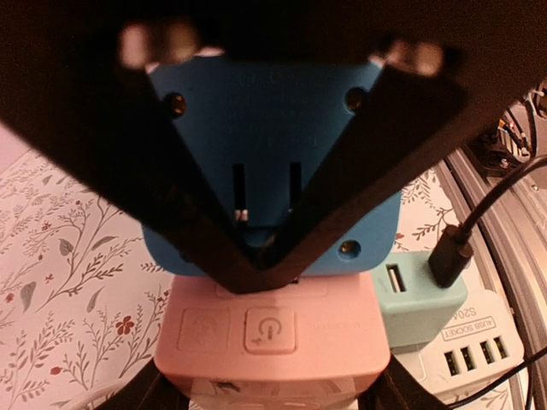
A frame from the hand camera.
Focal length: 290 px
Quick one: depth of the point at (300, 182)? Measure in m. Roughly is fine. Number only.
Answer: 0.06
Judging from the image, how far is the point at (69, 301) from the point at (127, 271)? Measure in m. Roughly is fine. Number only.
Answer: 0.06
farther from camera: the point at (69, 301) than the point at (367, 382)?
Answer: yep
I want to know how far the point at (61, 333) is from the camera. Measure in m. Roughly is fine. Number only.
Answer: 0.16
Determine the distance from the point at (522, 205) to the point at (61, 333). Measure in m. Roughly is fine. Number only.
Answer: 0.42
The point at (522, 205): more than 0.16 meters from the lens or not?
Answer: yep
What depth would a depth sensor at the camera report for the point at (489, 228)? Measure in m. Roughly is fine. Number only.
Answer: 0.20
